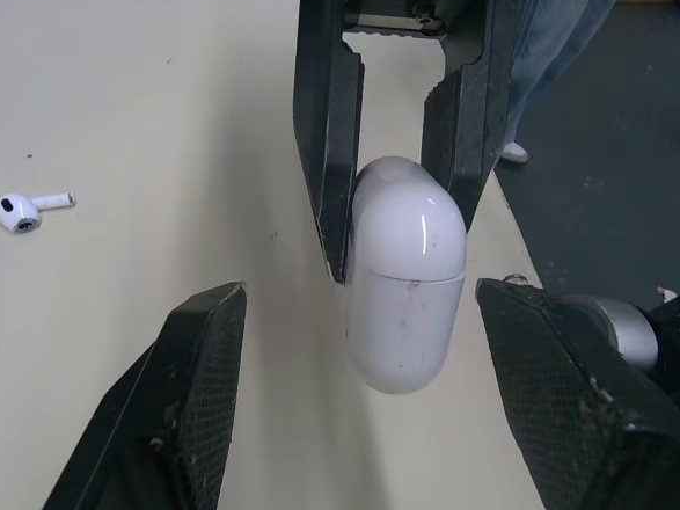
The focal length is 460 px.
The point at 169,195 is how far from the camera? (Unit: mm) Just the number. 222
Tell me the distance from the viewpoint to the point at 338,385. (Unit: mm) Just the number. 173
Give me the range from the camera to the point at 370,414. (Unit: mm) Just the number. 168
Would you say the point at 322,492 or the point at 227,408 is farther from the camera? point at 322,492
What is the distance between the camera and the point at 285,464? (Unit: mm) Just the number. 153
